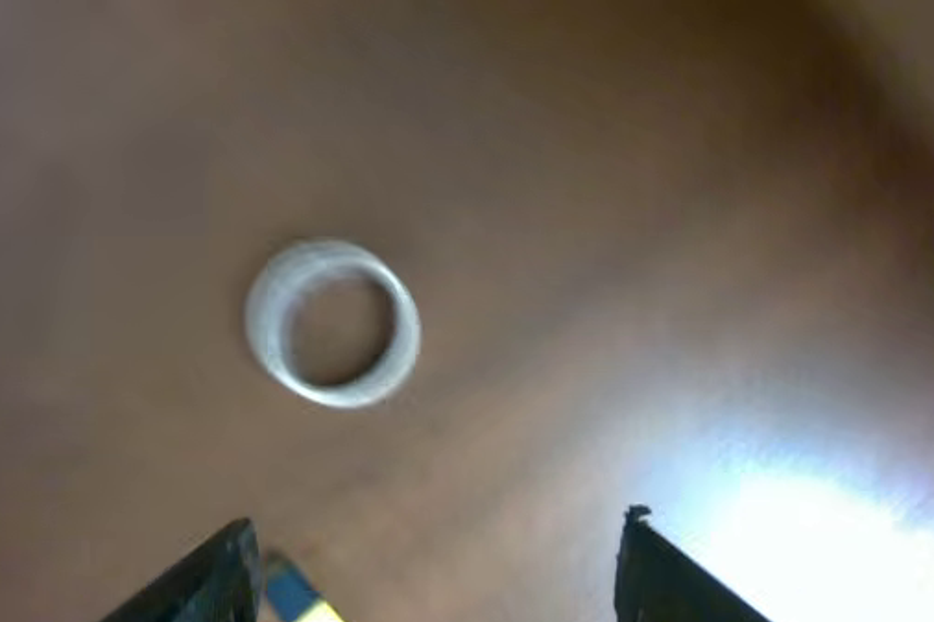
Ignore everything else; how wide is the white tape roll? Measure in metres. Leave out the unit.
0.112

How far off is the white tape roll from whoever took this picture? Measure in metres. Leave out the unit.
0.380

Based on this photo, what's the distance between the white tape roll at [316, 261] and the yellow highlighter at [311, 619]? Measure in metres. Leave out the unit.
0.218

